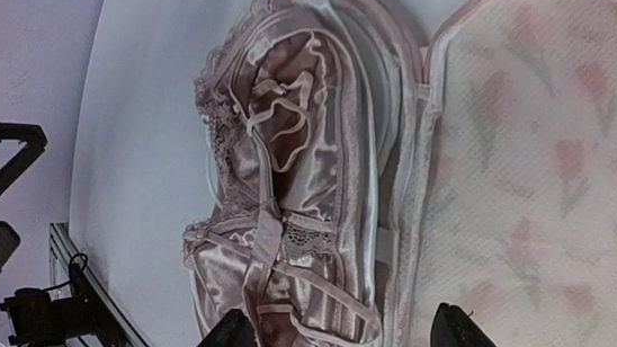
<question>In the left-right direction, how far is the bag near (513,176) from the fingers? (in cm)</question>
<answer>Right: 9.5 centimeters</answer>
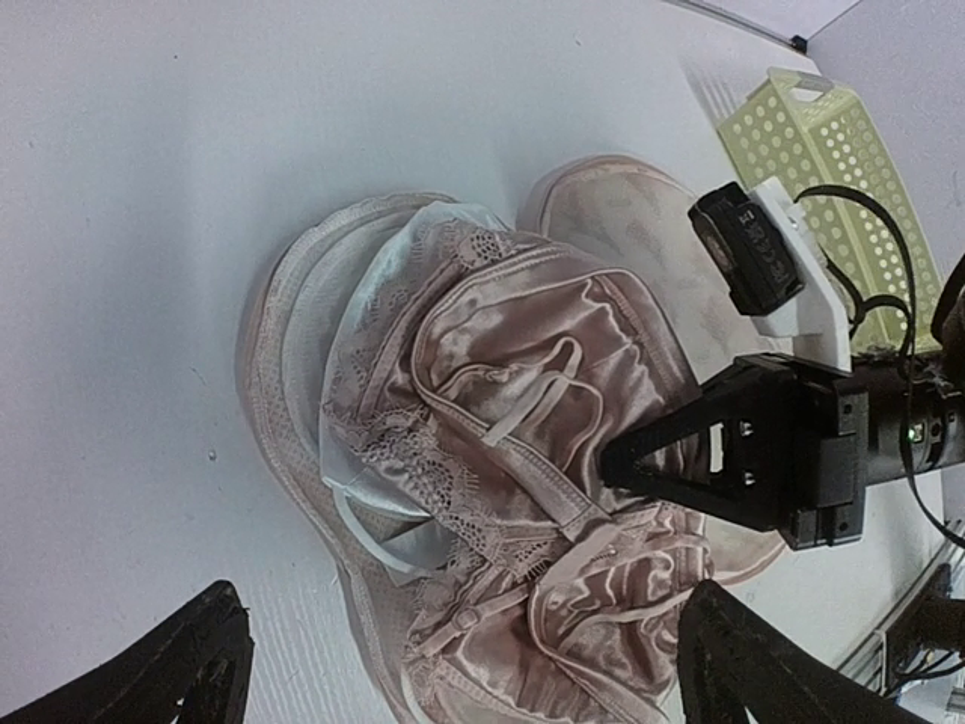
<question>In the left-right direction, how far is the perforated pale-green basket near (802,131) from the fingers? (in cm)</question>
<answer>Right: 27.2 centimeters</answer>
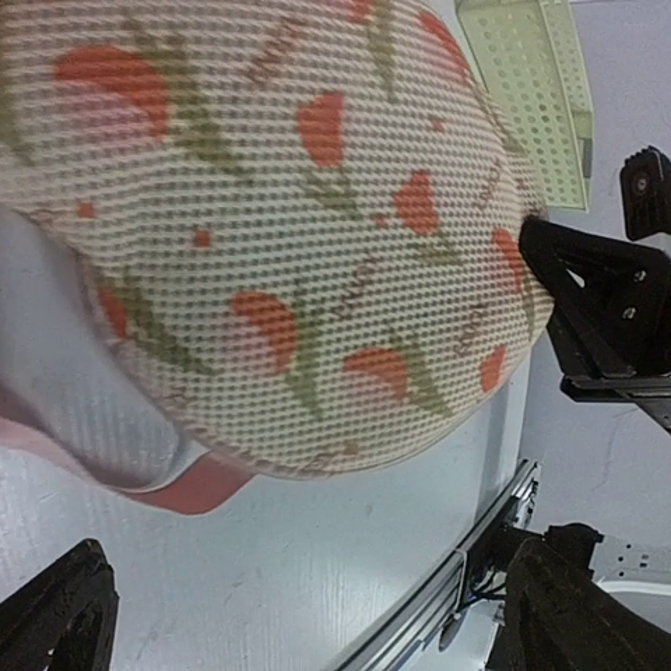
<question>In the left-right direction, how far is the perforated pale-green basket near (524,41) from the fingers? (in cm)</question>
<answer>Right: 18.9 centimeters</answer>
